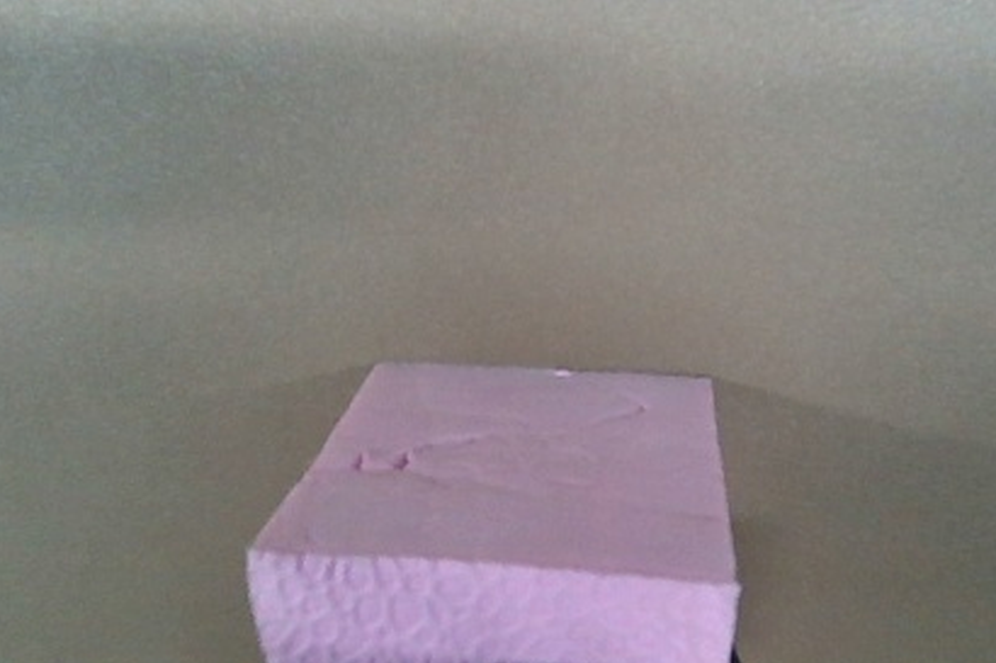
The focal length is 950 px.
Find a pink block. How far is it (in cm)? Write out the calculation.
Location: (496, 569)
Endpoints: (258, 627), (732, 627)
Size in the image = 732 - 258 = 474 px
True size ≈ 5.9 cm
Distance from the camera = focal length * true size / size in the image = 950 * 5.9 / 474 = 11.8 cm
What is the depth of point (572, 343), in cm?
16.9
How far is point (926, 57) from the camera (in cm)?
14.9
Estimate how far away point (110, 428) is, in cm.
18.1
